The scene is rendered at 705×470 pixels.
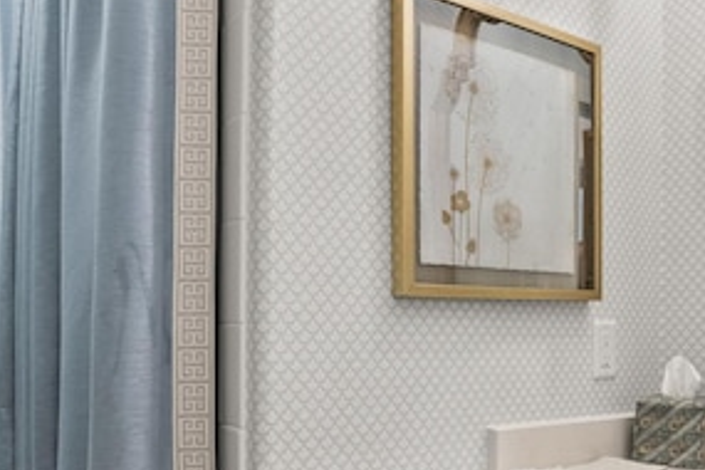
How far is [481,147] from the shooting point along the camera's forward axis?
140cm

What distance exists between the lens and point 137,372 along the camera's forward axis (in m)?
1.16

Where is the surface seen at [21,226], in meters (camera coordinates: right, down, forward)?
(-0.71, -0.01, 1.70)

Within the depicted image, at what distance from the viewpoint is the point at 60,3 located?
1.56m

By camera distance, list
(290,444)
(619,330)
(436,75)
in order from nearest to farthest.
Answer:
1. (290,444)
2. (436,75)
3. (619,330)

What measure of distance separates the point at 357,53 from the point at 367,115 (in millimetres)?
100

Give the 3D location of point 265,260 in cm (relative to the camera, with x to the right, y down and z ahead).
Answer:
(-13, 4, 116)

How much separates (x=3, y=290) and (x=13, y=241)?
0.12 metres

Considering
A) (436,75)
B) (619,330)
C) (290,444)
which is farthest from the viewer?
(619,330)

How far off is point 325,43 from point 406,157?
0.22 metres

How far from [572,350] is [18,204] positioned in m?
1.24

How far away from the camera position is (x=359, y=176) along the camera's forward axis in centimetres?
128

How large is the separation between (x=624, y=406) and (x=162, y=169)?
1090 millimetres

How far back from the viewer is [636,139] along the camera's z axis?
5.62 feet

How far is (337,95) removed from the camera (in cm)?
127

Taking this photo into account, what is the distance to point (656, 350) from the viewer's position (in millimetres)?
1691

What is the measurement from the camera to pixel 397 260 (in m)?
1.28

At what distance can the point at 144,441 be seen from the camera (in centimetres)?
115

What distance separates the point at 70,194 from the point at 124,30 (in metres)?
0.32

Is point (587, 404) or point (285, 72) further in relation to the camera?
point (587, 404)

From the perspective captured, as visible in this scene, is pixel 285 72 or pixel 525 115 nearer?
pixel 285 72

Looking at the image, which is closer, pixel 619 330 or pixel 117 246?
pixel 117 246

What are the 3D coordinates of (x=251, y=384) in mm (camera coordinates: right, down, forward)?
(-152, 229, 1138)
